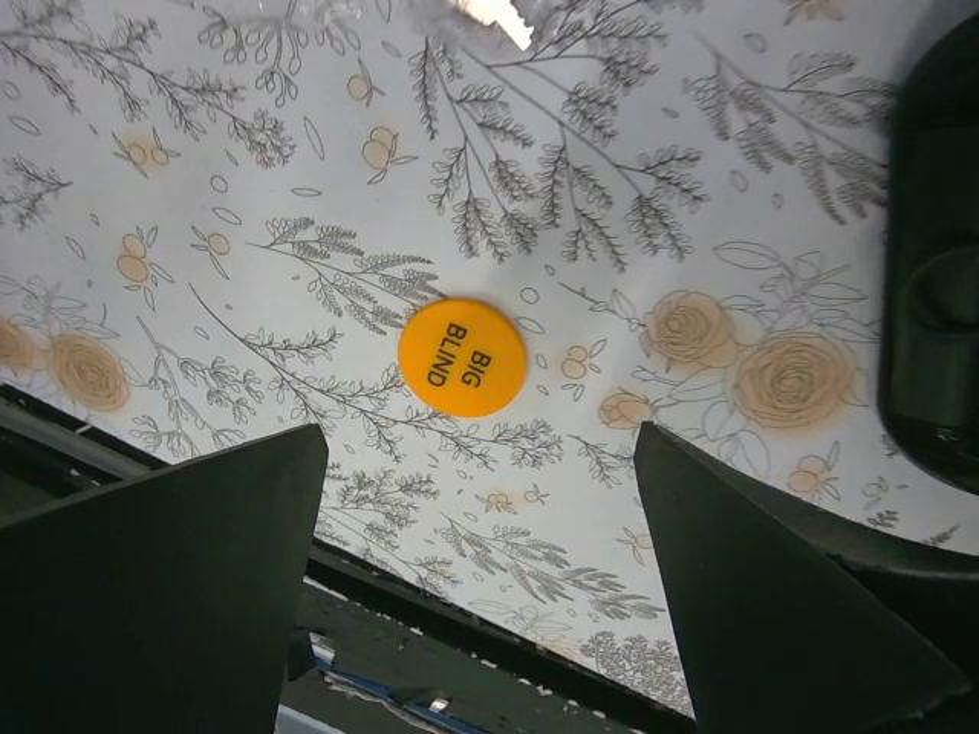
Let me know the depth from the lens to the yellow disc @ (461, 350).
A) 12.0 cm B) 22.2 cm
B) 22.2 cm
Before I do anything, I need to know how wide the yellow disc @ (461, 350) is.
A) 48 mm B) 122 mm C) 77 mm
A) 48 mm
